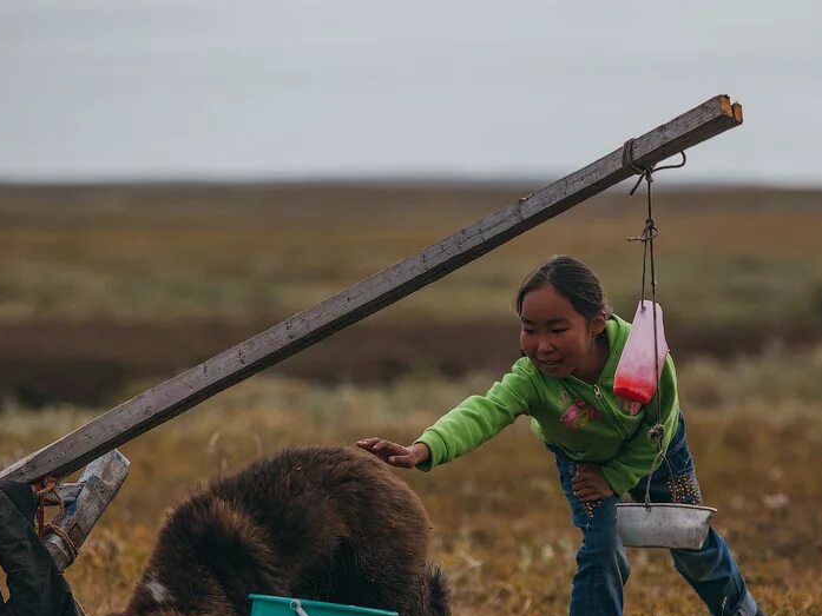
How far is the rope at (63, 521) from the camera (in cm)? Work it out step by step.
Edge pixels: (59, 480), (62, 570)
Physical span ≈ 39.8 cm
Span in pixels = √((62 - 59)² + (570 - 480)²) = 90 px
Focal length ≈ 2530 px
Distance = focal length × physical span / span in pixels = 2530 × 39.8 / 90 = 1118.8 cm
